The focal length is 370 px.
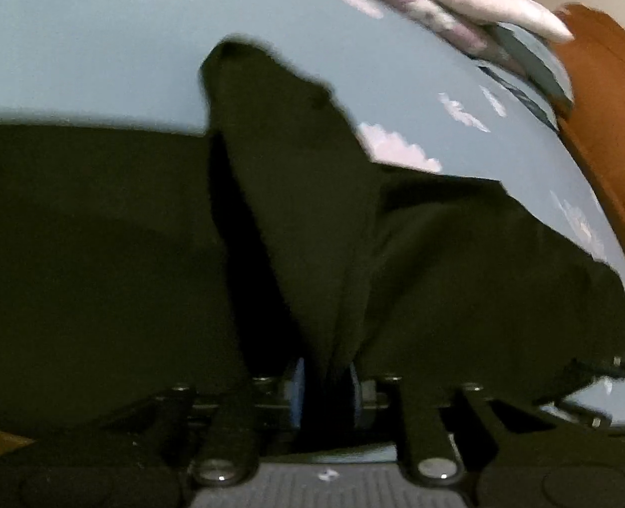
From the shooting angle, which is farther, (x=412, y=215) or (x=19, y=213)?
(x=412, y=215)

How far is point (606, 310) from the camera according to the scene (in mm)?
412

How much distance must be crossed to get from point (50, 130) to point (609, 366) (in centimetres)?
48.0

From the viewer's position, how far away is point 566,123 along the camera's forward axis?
3.631 ft

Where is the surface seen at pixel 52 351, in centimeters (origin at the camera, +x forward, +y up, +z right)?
(12.9, -4.0, -11.3)

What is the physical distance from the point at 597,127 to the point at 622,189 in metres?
0.277

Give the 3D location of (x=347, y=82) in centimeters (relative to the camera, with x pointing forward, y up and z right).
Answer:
(40.8, 20.3, 4.0)

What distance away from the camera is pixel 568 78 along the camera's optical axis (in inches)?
40.29

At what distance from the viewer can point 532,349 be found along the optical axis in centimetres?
29.2

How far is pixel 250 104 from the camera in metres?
0.256

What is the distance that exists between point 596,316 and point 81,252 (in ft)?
1.822

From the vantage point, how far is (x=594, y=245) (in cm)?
62.9

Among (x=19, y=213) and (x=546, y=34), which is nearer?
(x=19, y=213)

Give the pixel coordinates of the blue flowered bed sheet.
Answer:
(81, 59)

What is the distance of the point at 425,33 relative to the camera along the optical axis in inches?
35.02

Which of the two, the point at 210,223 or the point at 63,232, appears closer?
the point at 63,232

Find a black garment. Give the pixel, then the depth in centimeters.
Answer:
(457, 265), 29.2 centimeters

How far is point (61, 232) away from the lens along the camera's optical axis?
0.512ft

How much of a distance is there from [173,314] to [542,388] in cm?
30.5
